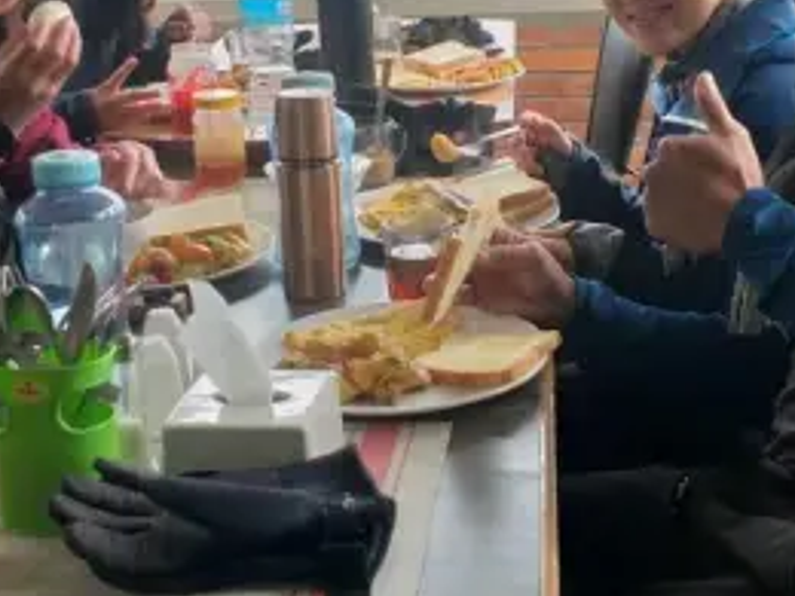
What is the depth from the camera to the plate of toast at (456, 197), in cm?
172.9
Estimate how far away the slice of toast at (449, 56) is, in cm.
262.3
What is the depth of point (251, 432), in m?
0.982
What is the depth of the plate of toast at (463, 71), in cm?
253.7
